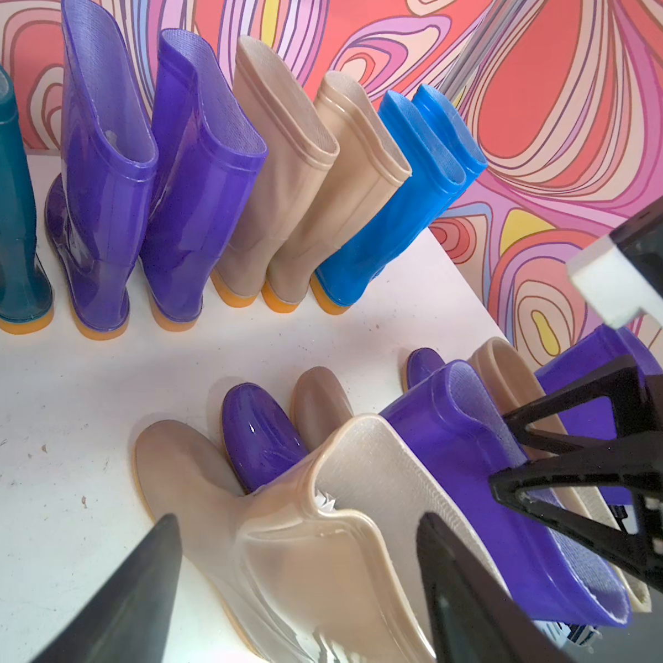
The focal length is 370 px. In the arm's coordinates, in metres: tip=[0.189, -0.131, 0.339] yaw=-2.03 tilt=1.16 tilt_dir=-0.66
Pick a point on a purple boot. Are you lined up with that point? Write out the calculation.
Purple boot: pixel (214, 150)
Where the gripper would land if lowered straight down: (152, 598)
Error right in the image ≈ -0.040 m (measured in the arm's xy plane; from this camera angle, the point appears right of the landing spot)
Error up in the image ≈ 0.247 m
Image right, in the arm's axes = (cos(yaw), sin(yaw)) = (cos(-2.03), sin(-2.03)) = (-0.443, -0.896)
Image up, in the arm's axes = (-sin(yaw), cos(yaw)) = (0.896, -0.443)
Move = error right * image right + error up * image up = -0.040 * (-0.443, -0.896) + 0.247 * (0.896, -0.443) = (0.239, -0.074) m
New position = tip + move = (0.189, -0.131) + (0.239, -0.074) = (0.428, -0.205) m
Distance to move = sqrt(0.239^2 + (-0.074)^2) = 0.250 m
Lined up (within 0.02 m)? 0.250 >= 0.02, so no
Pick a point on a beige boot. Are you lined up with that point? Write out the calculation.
Beige boot: pixel (372, 169)
Where the gripper would land if lowered straight down: (152, 598)
Error right in the image ≈ 0.117 m
Error up in the image ≈ 0.337 m
Image right, in the arm's axes = (cos(yaw), sin(yaw)) = (cos(-2.03), sin(-2.03)) = (-0.443, -0.896)
Image up, in the arm's axes = (-sin(yaw), cos(yaw)) = (0.896, -0.443)
Move = error right * image right + error up * image up = 0.117 * (-0.443, -0.896) + 0.337 * (0.896, -0.443) = (0.250, -0.254) m
New position = tip + move = (0.189, -0.131) + (0.250, -0.254) = (0.439, -0.385) m
Distance to move = sqrt(0.250^2 + (-0.254)^2) = 0.356 m
Lined up (within 0.02 m)? 0.356 >= 0.02, so no
